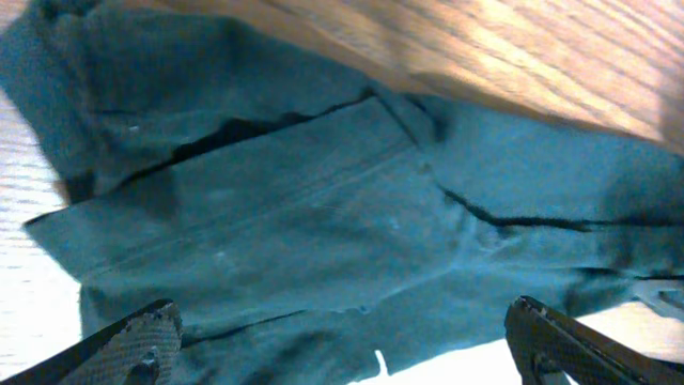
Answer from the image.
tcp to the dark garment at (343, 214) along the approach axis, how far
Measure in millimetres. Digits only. 49
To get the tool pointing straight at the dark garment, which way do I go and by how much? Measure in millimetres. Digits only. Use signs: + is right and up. (0, 4)
